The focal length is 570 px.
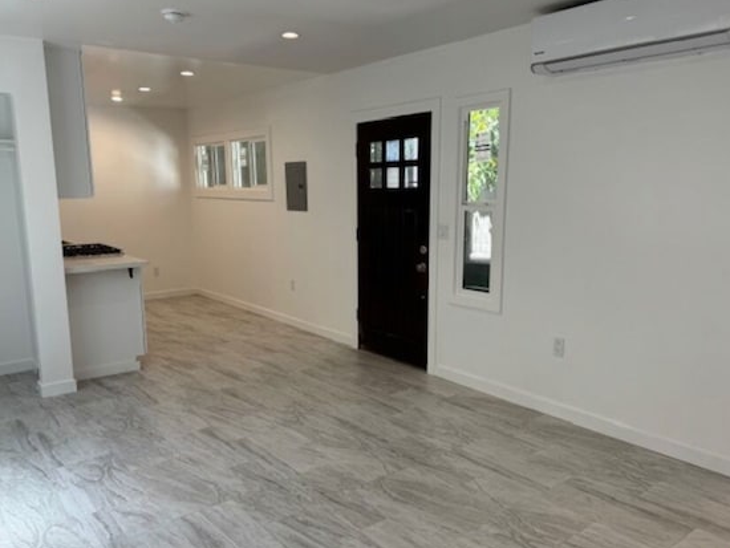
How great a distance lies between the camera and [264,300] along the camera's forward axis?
266 inches

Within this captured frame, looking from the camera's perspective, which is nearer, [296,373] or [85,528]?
[85,528]

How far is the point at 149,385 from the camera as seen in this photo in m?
4.44

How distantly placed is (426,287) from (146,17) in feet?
8.95

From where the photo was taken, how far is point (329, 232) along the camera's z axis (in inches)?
221

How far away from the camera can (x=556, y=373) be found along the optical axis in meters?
3.75

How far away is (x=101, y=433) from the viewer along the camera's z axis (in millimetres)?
3554

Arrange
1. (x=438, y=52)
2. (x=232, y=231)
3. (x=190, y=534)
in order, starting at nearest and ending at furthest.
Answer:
(x=190, y=534)
(x=438, y=52)
(x=232, y=231)

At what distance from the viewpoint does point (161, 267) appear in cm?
792

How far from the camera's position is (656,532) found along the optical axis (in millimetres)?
2493

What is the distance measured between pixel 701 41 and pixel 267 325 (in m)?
4.79

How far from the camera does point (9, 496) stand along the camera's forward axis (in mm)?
2806

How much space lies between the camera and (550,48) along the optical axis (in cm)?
330

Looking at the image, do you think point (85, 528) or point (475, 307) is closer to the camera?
point (85, 528)

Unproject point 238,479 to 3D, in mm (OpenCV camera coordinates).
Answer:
(-669, 1086, 2973)

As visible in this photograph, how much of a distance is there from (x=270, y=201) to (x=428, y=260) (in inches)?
99.2

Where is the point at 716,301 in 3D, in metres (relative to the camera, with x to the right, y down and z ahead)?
(1.83, 0.15, 2.99)

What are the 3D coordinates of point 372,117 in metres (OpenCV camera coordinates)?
(0.06, -1.35, 4.95)

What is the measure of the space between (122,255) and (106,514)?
306 centimetres

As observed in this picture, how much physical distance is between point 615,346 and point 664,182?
0.99m

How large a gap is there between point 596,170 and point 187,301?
579 cm

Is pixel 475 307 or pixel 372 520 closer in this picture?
pixel 372 520

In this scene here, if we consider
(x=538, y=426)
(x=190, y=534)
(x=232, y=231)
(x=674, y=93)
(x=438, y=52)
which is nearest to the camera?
(x=190, y=534)
